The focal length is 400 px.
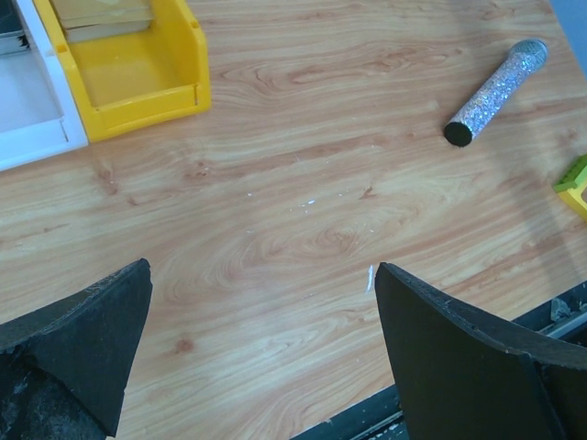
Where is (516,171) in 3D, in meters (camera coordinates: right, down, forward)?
(0.313, -0.068, 0.578)

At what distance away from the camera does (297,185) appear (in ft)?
1.432

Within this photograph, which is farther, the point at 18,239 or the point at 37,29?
the point at 18,239

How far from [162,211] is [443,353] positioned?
32.3 cm

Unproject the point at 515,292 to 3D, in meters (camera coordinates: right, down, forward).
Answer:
(0.282, 0.093, 0.520)

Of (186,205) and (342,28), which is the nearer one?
(186,205)

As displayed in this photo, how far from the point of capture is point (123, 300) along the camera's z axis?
0.380 feet

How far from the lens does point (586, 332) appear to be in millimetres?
538

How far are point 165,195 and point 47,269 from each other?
4.79 inches

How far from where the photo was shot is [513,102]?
24.20 inches

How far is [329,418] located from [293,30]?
0.439 meters

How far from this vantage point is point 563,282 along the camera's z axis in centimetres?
55.9

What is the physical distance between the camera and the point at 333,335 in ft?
1.344

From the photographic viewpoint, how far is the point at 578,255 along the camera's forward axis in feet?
1.915

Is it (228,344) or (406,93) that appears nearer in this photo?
(228,344)

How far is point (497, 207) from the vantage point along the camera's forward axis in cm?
54.6

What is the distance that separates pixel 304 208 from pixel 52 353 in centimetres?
36.3
